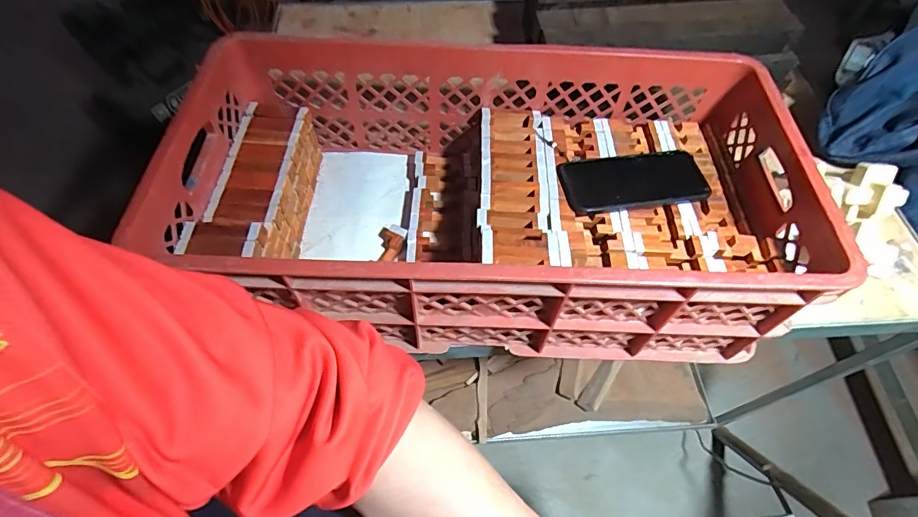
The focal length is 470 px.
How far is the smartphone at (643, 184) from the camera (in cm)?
55.0
